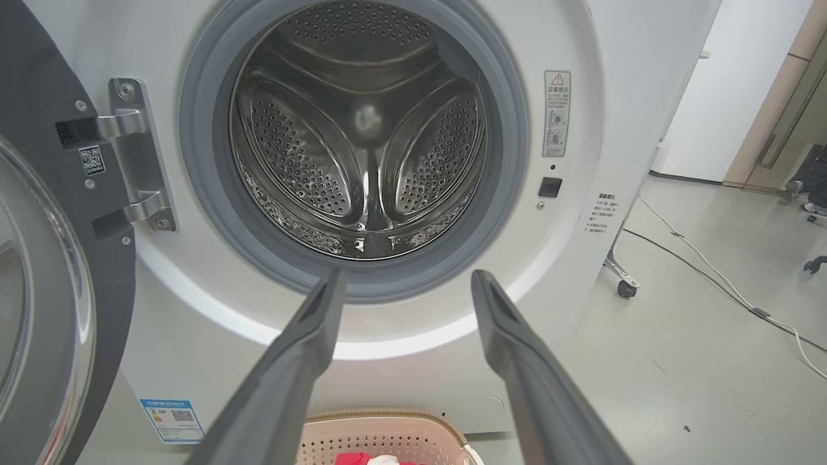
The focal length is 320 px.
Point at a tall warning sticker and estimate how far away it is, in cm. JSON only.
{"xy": [558, 78], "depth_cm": 29.1}
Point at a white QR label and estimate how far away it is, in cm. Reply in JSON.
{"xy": [173, 418], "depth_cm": 44.6}
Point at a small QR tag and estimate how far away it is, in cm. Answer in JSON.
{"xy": [90, 154], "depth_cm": 22.5}
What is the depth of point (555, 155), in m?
0.33
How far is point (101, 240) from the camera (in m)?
0.24
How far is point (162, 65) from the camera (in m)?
0.25
